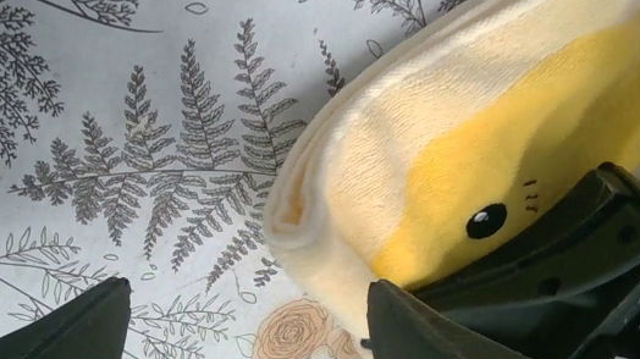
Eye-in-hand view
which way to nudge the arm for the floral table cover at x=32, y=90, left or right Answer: left
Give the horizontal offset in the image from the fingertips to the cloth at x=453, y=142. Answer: 3.1 inches right
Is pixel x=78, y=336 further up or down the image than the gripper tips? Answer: down
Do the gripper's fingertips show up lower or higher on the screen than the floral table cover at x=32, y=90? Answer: lower
